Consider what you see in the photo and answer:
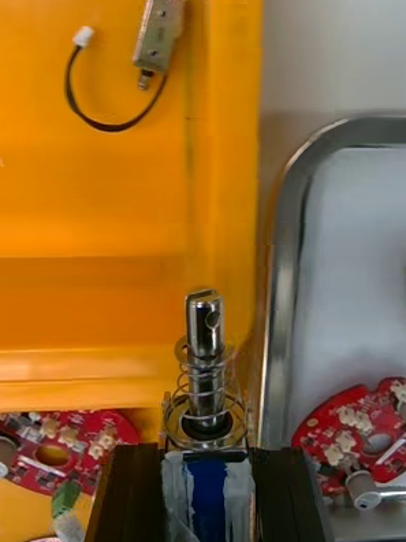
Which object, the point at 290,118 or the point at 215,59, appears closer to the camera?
the point at 215,59

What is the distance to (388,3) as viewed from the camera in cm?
21.2

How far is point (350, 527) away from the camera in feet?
1.084

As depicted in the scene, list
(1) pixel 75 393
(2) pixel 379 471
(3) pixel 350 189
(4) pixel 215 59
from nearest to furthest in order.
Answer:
(4) pixel 215 59 < (1) pixel 75 393 < (3) pixel 350 189 < (2) pixel 379 471

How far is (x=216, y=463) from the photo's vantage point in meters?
0.092

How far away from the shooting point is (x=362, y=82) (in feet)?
0.747

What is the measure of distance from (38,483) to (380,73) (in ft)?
0.942

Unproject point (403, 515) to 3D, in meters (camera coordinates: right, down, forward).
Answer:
(0.121, 0.146, 0.336)

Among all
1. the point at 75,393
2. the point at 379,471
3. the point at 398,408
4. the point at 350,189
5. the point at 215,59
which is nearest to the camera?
the point at 215,59

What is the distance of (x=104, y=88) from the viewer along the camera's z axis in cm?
22.2

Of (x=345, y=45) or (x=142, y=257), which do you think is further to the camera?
(x=142, y=257)

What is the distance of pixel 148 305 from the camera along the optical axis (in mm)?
231

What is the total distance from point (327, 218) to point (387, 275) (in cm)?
4.6

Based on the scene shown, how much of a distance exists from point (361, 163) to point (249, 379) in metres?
0.123

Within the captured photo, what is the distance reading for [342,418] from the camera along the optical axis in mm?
291

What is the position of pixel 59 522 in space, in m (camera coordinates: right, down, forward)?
(-0.080, 0.140, 0.318)

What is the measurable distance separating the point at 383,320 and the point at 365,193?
73 millimetres

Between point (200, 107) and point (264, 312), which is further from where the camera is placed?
point (264, 312)

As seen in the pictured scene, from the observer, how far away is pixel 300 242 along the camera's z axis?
247 mm

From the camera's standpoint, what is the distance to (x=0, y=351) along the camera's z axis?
0.676ft

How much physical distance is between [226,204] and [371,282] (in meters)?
0.123

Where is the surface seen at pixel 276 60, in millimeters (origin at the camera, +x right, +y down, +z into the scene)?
(32, -90, 222)
